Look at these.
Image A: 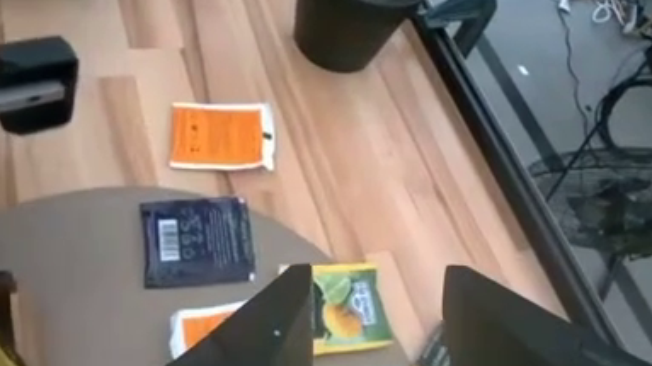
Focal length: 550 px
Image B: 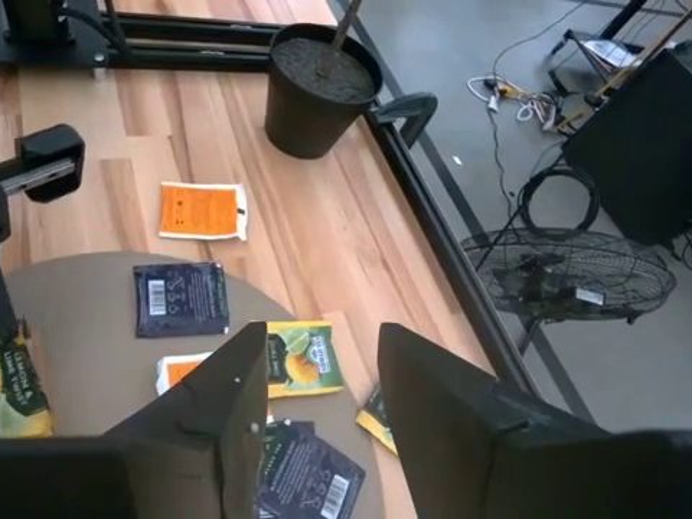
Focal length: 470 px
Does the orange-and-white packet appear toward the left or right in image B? Left
